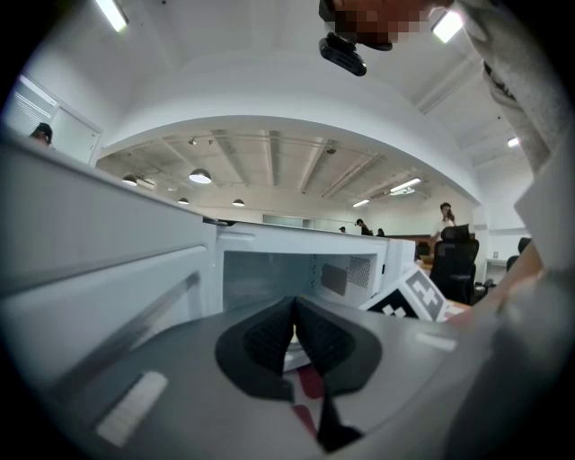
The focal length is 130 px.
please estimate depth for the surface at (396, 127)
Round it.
roughly 1.19 meters
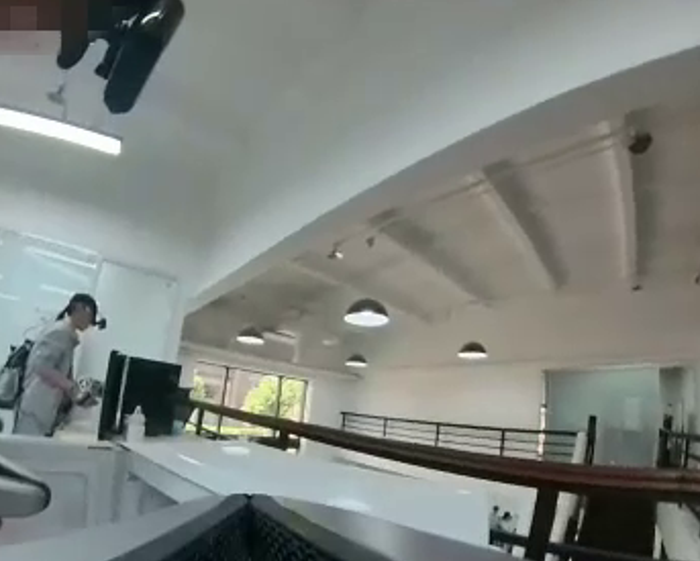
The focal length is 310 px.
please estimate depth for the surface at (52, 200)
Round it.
roughly 2.02 meters
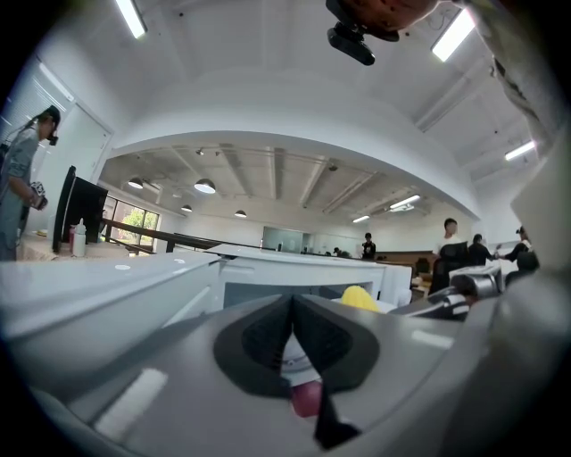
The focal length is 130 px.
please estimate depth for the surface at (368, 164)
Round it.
roughly 1.38 meters
